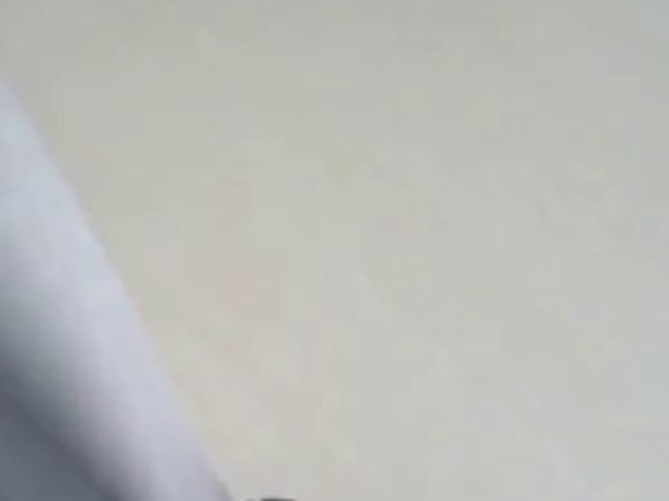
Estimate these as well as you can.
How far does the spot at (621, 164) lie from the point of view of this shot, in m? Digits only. 0.409
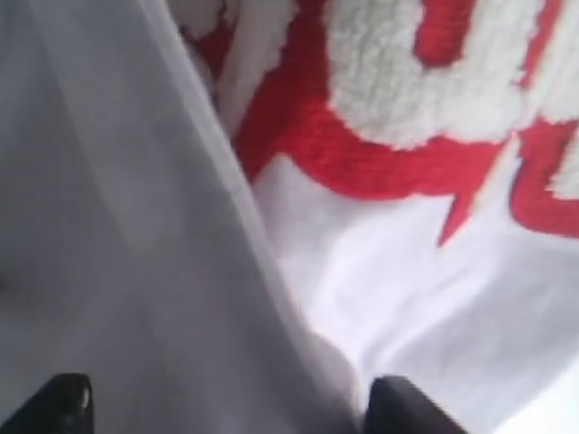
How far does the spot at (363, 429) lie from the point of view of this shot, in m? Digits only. 0.123
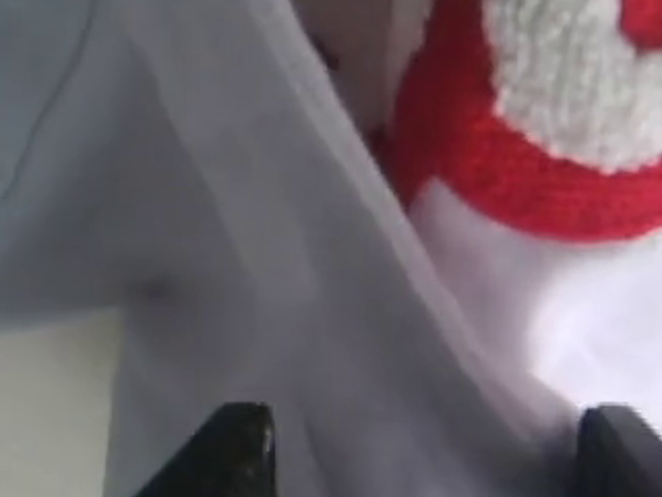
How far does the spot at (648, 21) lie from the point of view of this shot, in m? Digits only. 0.108
